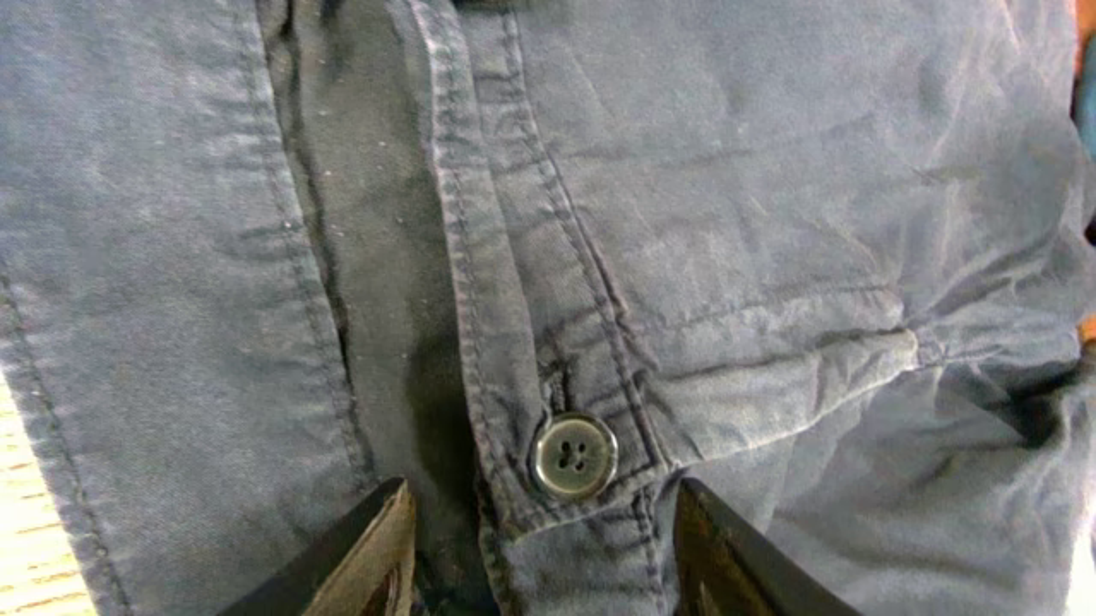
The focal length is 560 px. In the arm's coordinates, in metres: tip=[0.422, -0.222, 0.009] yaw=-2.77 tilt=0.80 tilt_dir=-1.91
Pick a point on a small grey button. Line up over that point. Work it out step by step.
Small grey button: pixel (574, 457)
Going straight down, the gripper lands at: (510, 493)
Offset right in the picture: about 0.012 m
Offset up in the picture: about 0.006 m
Picture right, in the arm's axes = (cos(yaw), sin(yaw)) = (cos(-2.77), sin(-2.77)) = (-0.932, -0.363)
Picture up, in the arm's axes = (-sin(yaw), cos(yaw)) = (0.363, -0.932)
Move = offset right * picture right + offset up * picture up = 0.012 * (-0.932, -0.363) + 0.006 * (0.363, -0.932) = (-0.009, -0.010) m
Goal = tip + move = (0.422, -0.222) + (-0.009, -0.010) = (0.413, -0.232) m
Distance to move = sqrt((-0.009)^2 + (-0.010)^2) = 0.013 m
Lined up before moving (within 0.02 m)? 0.013 < 0.02, so yes
